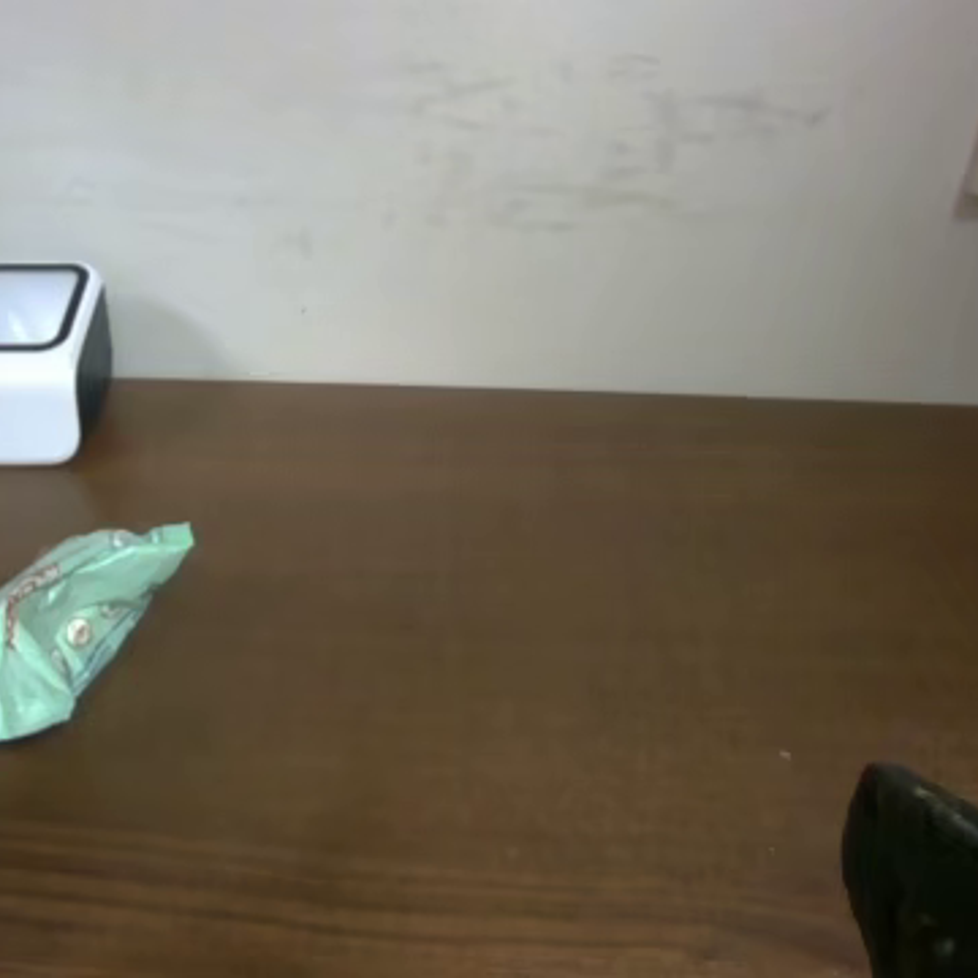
Give me the range from the camera to the teal tissue pack.
about 330 mm
Does the teal tissue pack lie on the left-hand or right-hand side of the gripper?
left
